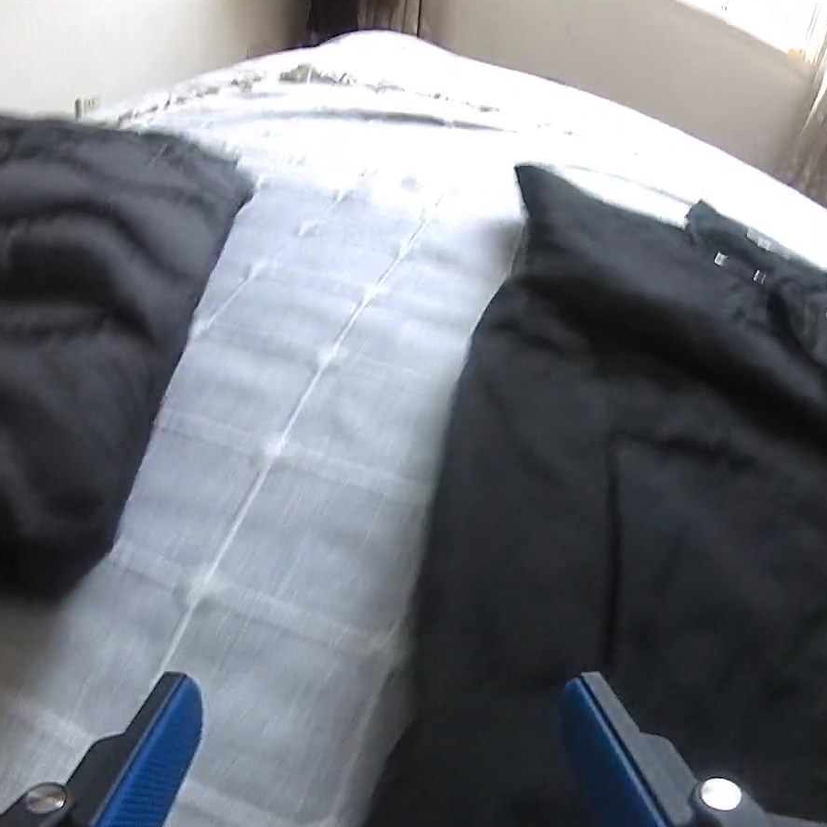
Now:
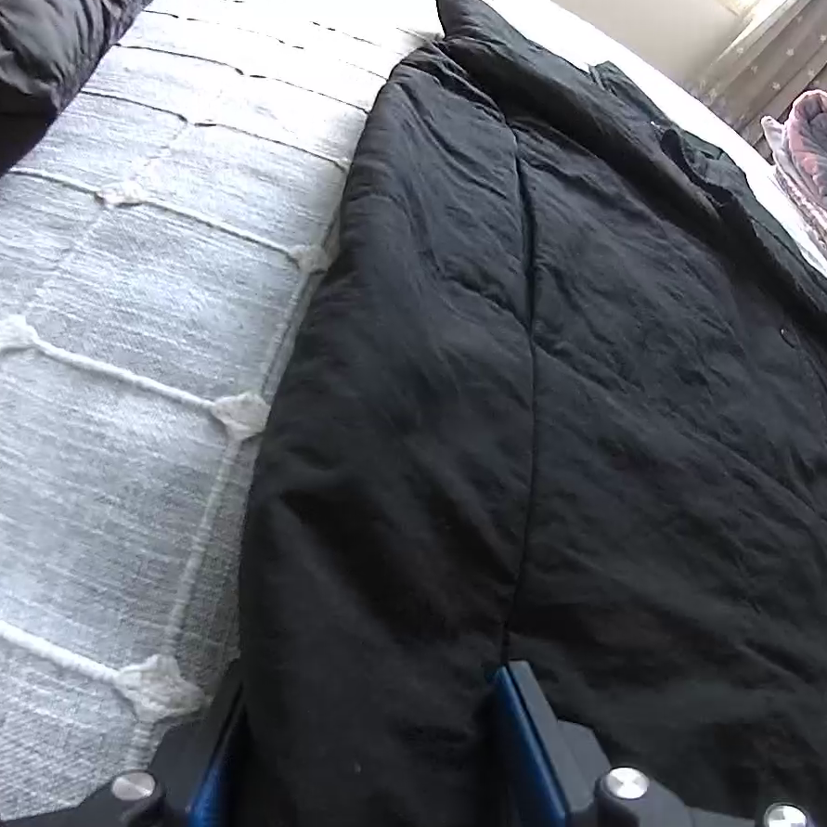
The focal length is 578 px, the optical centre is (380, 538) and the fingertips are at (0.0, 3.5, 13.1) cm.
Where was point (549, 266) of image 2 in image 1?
[631, 629]
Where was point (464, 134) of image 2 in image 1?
[548, 427]
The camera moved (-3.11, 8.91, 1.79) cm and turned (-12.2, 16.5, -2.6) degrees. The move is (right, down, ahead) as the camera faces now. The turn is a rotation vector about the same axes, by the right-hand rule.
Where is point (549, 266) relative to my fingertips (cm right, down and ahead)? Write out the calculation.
Match in image 1: (631, 629)
Lens distortion: too large to triangulate
Depth ≈ 18.6 cm
Right of the camera ≈ 6.1 cm
Down from the camera ≈ -9.8 cm
Offset = (right, down, depth) - fingertips = (6.1, -9.8, 18.6) - (0.0, 3.5, 13.1) = (6.1, -13.3, 5.5) cm
If I closed now, would that point be between the fingertips? no
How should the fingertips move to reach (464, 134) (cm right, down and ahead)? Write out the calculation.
Match in image 1: (548, 427)
Lens distortion: too large to triangulate
Depth ≈ 20.8 cm
Right of the camera ≈ 3.7 cm
Down from the camera ≈ -17.9 cm
Offset = (right, down, depth) - fingertips = (3.7, -17.9, 20.8) - (0.0, 3.5, 13.1) = (3.7, -21.4, 7.7) cm
If I closed now, would that point be between the fingertips? no
